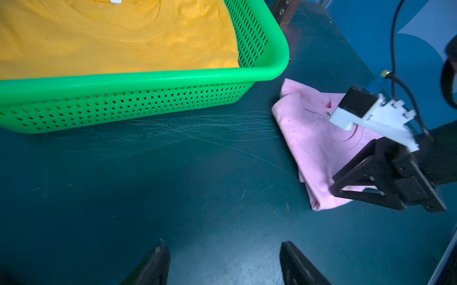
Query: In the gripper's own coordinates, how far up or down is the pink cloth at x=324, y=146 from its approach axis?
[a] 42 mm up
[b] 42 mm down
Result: b
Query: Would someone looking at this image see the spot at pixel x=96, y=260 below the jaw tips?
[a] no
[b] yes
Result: b
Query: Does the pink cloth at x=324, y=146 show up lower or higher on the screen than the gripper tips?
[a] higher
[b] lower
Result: a
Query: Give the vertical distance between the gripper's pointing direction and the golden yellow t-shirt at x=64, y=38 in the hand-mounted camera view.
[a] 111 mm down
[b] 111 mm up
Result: b
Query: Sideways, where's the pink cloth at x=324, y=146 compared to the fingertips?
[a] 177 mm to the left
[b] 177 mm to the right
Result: b
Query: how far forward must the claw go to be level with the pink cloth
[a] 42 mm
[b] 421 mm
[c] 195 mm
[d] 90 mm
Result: c
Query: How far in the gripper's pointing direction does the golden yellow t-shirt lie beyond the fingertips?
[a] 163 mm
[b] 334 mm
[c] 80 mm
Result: a
